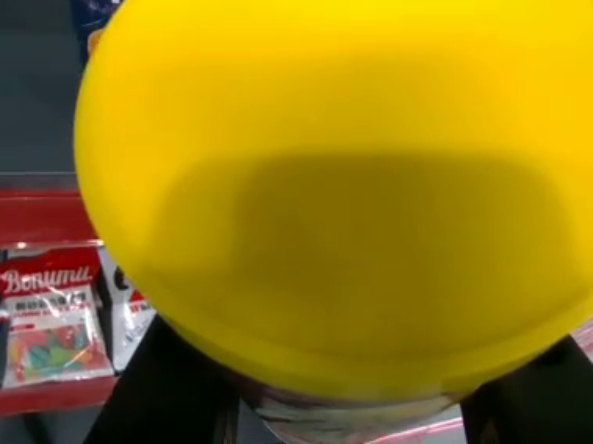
nearest to cam (the spot at pixel (2, 379)|the spot at pixel (52, 436)): spot at pixel (2, 379)
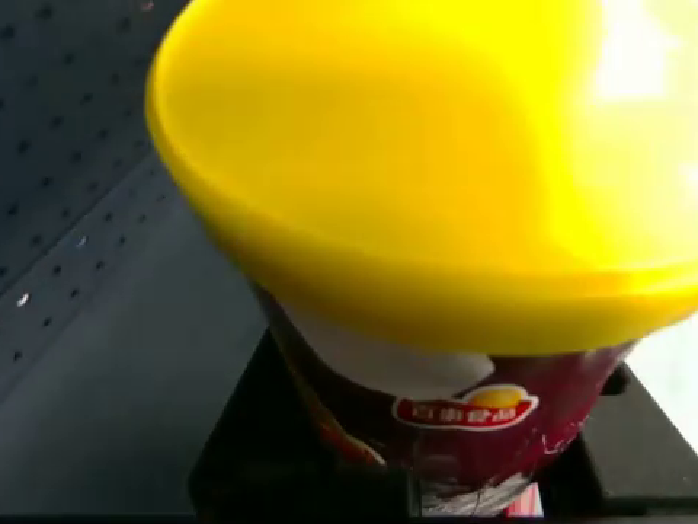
nearest to cam (the spot at pixel (154, 207)|the spot at pixel (170, 360)): spot at pixel (170, 360)
